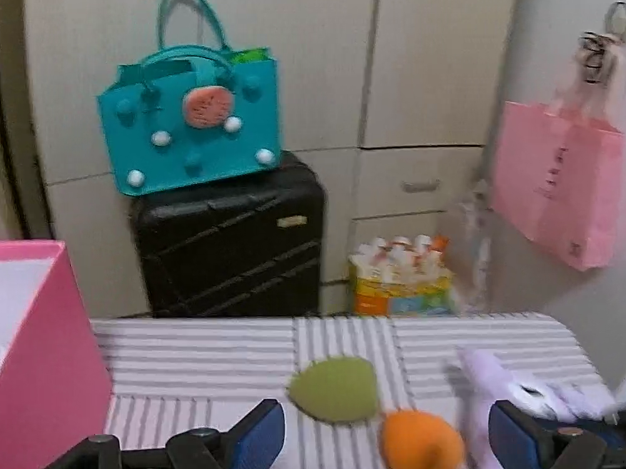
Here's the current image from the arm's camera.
Could you tell me how far apart the green soft ball @ 337,392 and the orange soft ball @ 424,451 really are? Report lengths in mm. Tell me briefly. Answer: approx 60 mm
Judging by the image, how wide do you think the green soft ball @ 337,392 is? Report lengths in mm. Tell me briefly. Answer: About 51 mm across.
how far away is the orange soft ball @ 424,451 from the camera in this shot
Report lengths in mm. Tell me briefly. Answer: It's roughly 231 mm from the lens.
the depth at the pink box? Report lengths in mm. Tell me briefly. Answer: 199 mm.
